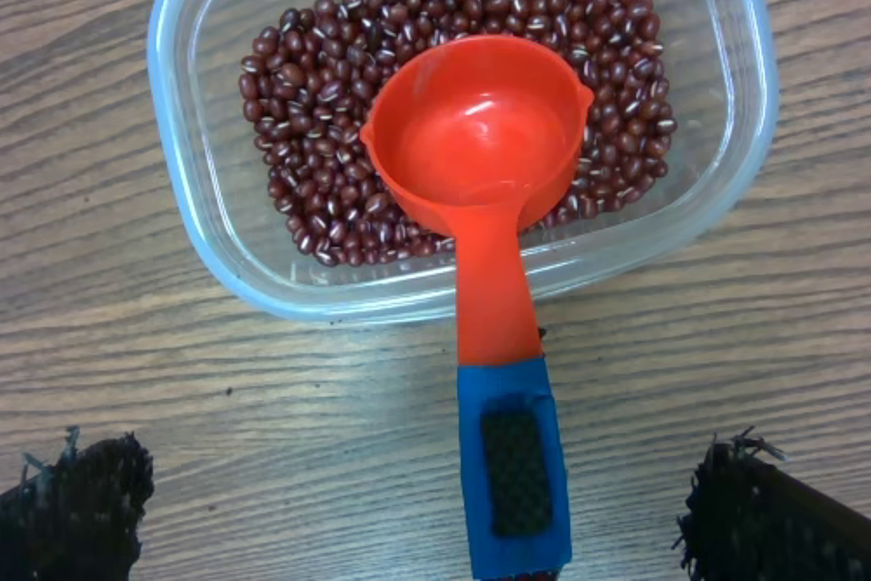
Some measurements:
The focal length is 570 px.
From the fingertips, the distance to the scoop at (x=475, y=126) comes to 12.2 centimetres.
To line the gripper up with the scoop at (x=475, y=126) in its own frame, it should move 1.5 centimetres to the right and 3.6 centimetres up.
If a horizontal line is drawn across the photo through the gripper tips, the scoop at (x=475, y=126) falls above it.
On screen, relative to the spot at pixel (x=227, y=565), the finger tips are higher.
